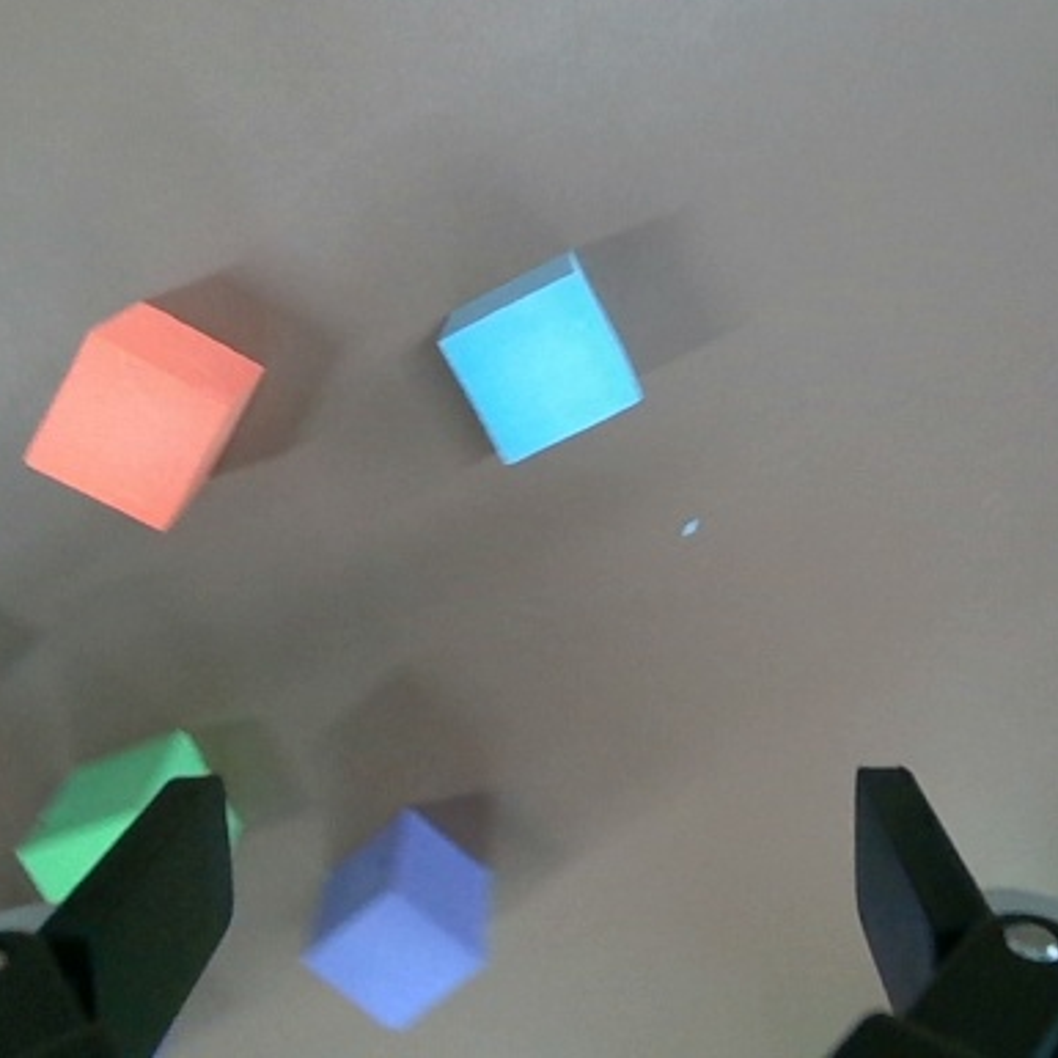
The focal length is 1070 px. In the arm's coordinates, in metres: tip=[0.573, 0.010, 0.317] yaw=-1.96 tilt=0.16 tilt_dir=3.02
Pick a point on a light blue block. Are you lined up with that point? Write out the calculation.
Light blue block: pixel (537, 355)
Going straight down, the gripper lands at: (550, 374)
Offset right in the picture ≈ -0.005 m
Offset up in the picture ≈ 0.008 m
Picture right, in the arm's axes = (cos(yaw), sin(yaw)) = (cos(-1.96), sin(-1.96)) = (-0.379, -0.925)
Picture up, in the arm's axes = (-sin(yaw), cos(yaw)) = (0.925, -0.379)
Move = offset right × picture right + offset up × picture up = -0.005 × (-0.379, -0.925) + 0.008 × (0.925, -0.379) = (0.009, 0.002) m
Target = tip + move = (0.573, 0.010) + (0.009, 0.002) = (0.582, 0.012) m
Distance to move = √(0.009² + 0.002²) = 0.009 m
Lined up (within 0.02 m)? 0.009 < 0.02, so yes
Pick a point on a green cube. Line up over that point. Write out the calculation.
Green cube: pixel (97, 803)
Going straight down, the gripper lands at: (550, 374)
Offset right in the picture ≈ -0.213 m
Offset up in the picture ≈ -0.204 m
Picture right, in the arm's axes = (cos(yaw), sin(yaw)) = (cos(-1.96), sin(-1.96)) = (-0.379, -0.925)
Picture up, in the arm's axes = (-sin(yaw), cos(yaw)) = (0.925, -0.379)
Move = offset right × picture right + offset up × picture up = -0.213 × (-0.379, -0.925) + (-0.204) × (0.925, -0.379) = (-0.108, 0.274) m
Target = tip + move = (0.573, 0.010) + (-0.108, 0.274) = (0.465, 0.284) m
Distance to move = √((-0.108)² + 0.274²) = 0.295 m
Lined up before moving (within 0.02 m)? 0.295 ≥ 0.02, so no
